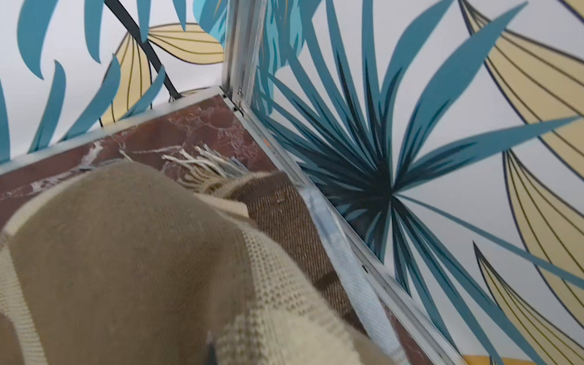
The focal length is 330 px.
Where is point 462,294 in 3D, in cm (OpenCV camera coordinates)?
(16.3, 10.1, 36.9)

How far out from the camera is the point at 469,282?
35.6 cm

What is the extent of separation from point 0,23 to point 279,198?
30.3cm

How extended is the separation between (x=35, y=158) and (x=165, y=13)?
227 mm

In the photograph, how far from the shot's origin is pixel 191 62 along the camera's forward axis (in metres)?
0.439

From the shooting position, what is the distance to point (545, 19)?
227mm

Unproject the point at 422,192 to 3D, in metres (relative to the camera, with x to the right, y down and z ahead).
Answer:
(0.122, 0.007, 0.350)

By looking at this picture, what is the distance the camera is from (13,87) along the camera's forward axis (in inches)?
11.73

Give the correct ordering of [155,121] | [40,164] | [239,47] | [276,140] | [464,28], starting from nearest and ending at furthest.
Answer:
[464,28] → [40,164] → [155,121] → [239,47] → [276,140]

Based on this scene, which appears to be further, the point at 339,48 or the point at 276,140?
the point at 276,140

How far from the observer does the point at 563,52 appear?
0.750 ft

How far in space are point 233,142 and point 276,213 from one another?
149mm

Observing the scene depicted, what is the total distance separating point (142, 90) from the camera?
41.3 cm

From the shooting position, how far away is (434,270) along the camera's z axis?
38.3 cm

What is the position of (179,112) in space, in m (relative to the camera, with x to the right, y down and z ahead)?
(-0.155, -0.090, 0.428)

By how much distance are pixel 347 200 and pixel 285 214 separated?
15.3 cm

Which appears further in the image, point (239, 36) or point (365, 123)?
point (239, 36)

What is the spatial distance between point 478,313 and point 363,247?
13.0 centimetres

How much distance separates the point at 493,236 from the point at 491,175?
2.12 inches

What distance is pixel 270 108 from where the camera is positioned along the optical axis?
50.0cm

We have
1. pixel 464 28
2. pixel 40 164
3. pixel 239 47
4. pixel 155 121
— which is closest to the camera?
pixel 464 28

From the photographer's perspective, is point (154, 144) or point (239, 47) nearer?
point (154, 144)

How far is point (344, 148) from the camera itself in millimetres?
410
